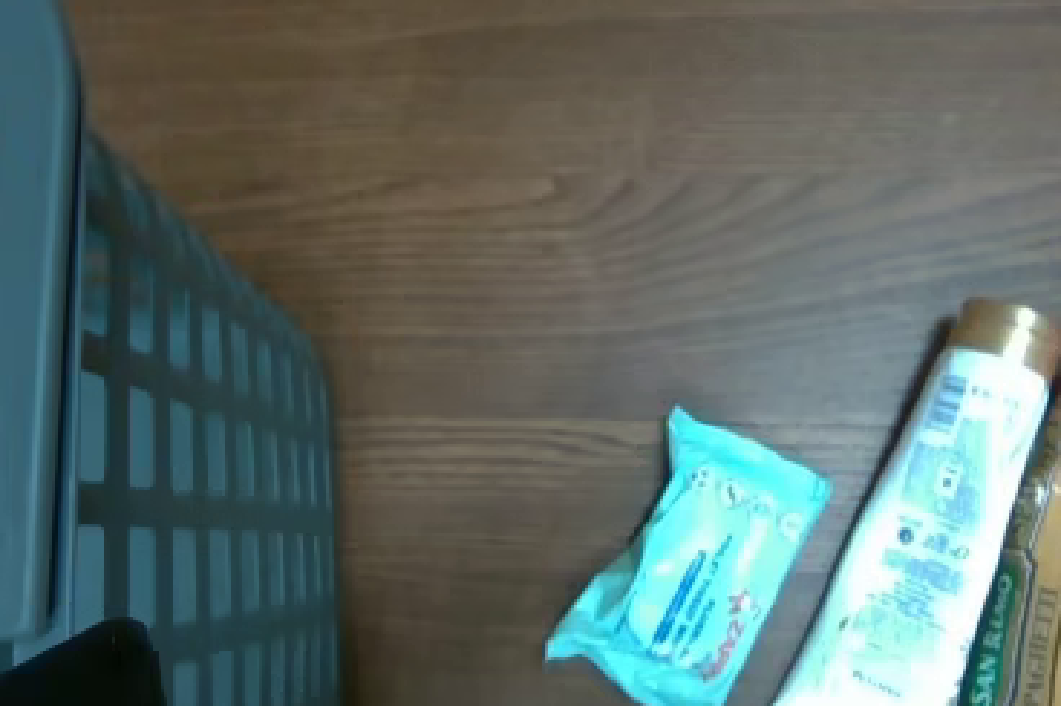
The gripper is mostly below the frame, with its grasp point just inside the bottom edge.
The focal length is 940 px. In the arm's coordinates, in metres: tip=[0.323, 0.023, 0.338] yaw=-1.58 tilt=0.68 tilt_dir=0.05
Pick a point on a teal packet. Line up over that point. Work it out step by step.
Teal packet: pixel (664, 618)
Going straight down, the gripper lands at: (667, 586)
Offset right in the image ≈ -0.001 m
Offset up in the image ≈ -0.013 m
Image right, in the arm's axes = (cos(yaw), sin(yaw)) = (cos(-1.58), sin(-1.58)) = (-0.009, -1.000)
Image up, in the arm's axes = (-sin(yaw), cos(yaw)) = (1.000, -0.009)
Move = offset right × image right + offset up × image up = -0.001 × (-0.009, -1.000) + (-0.013) × (1.000, -0.009) = (-0.013, 0.001) m
New position = tip + move = (0.323, 0.023) + (-0.013, 0.001) = (0.310, 0.024) m
Distance to move = √((-0.013)² + 0.001²) = 0.013 m
Lined up before moving (within 0.02 m)? 0.013 < 0.02, so yes
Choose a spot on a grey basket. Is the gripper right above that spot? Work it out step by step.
Grey basket: pixel (21, 416)
Going straight down, the gripper lands at: (667, 586)
Offset right in the image ≈ -0.117 m
Offset up in the image ≈ 0.035 m
Image right, in the arm's axes = (cos(yaw), sin(yaw)) = (cos(-1.58), sin(-1.58)) = (-0.009, -1.000)
Image up, in the arm's axes = (-sin(yaw), cos(yaw)) = (1.000, -0.009)
Move = offset right × image right + offset up × image up = -0.117 × (-0.009, -1.000) + 0.035 × (1.000, -0.009) = (0.036, 0.117) m
New position = tip + move = (0.323, 0.023) + (0.036, 0.117) = (0.359, 0.140) m
Distance to move = √(0.036² + 0.117²) = 0.122 m
Lined up (within 0.02 m)? 0.122 ≥ 0.02, so no
